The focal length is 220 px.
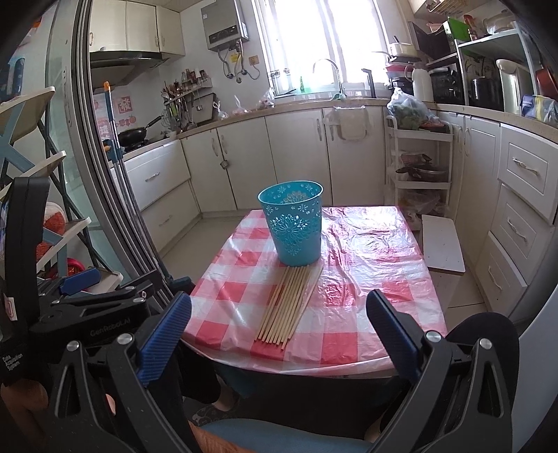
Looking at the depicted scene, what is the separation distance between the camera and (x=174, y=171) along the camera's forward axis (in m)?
1.411

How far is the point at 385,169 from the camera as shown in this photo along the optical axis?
1196 mm

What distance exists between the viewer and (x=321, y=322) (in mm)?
330

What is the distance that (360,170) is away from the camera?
4.108 ft

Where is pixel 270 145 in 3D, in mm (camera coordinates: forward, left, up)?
(1331, 59, 576)

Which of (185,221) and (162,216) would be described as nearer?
(162,216)

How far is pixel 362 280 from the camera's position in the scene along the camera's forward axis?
394 millimetres

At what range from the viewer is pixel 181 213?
1569 millimetres

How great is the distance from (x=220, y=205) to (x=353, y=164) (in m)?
1.066

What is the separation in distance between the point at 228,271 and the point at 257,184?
3.669ft

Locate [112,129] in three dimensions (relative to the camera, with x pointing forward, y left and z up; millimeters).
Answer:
(486, 553, 343)

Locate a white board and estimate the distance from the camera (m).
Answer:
(443,244), 0.636 m

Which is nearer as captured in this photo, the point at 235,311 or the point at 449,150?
the point at 235,311

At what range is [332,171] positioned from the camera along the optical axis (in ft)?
4.305

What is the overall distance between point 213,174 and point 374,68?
163.0cm

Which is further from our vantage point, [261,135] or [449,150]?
[261,135]

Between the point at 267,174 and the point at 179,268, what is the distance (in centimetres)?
86.8

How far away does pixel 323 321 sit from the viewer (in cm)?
33.3
